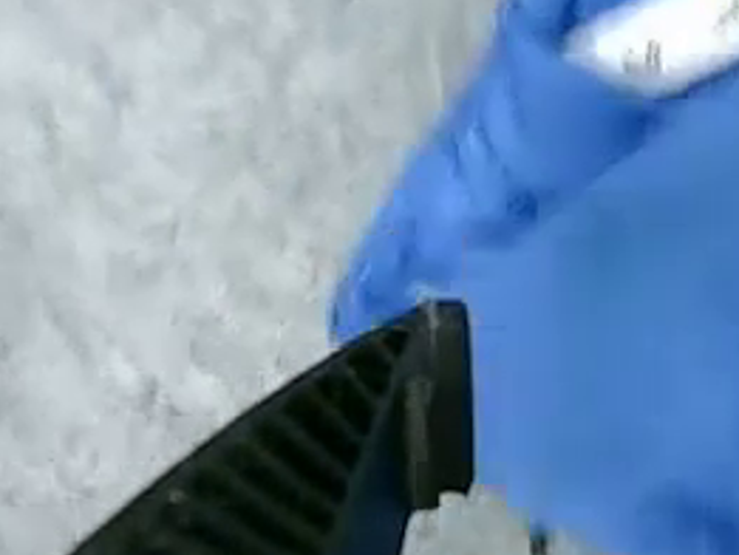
The camera is separated from the surface at (x=77, y=66) by 189 millimeters.
The nearer to the camera, of the surface at (x=86, y=202) and the surface at (x=355, y=468), is the surface at (x=355, y=468).
From the lens, the surface at (x=409, y=134) is about 187 millimeters away.
The range from the camera to the surface at (x=287, y=43) is 184 millimeters.
From the viewpoint of this photo, the surface at (x=273, y=352) is 201 millimeters away.
The distance from the camera to the surface at (x=193, y=395) is 204 millimeters.
Going straight from the surface at (x=355, y=468) to the surface at (x=77, y=66) covers 99 millimeters.
